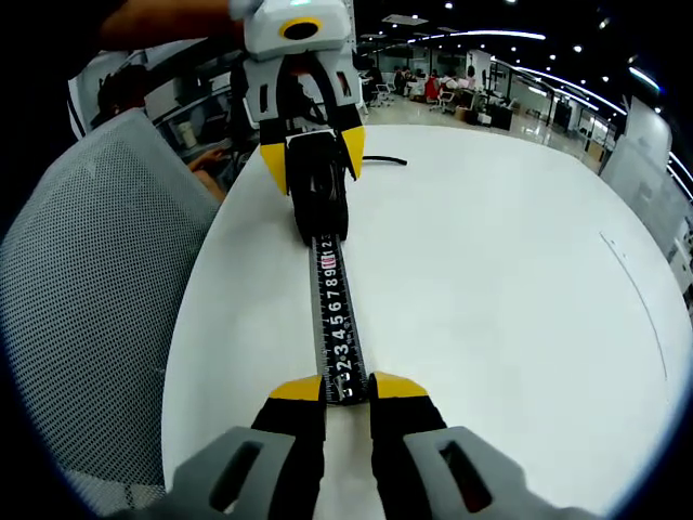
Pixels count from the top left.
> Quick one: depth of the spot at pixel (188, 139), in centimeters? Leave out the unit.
87.6
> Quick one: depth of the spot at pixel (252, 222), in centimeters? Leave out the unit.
23.6
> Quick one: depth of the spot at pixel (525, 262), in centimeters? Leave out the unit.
17.7
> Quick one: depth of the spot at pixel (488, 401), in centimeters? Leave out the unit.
10.6
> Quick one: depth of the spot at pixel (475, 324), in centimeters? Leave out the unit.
14.3
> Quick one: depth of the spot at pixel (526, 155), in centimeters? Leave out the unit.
39.7
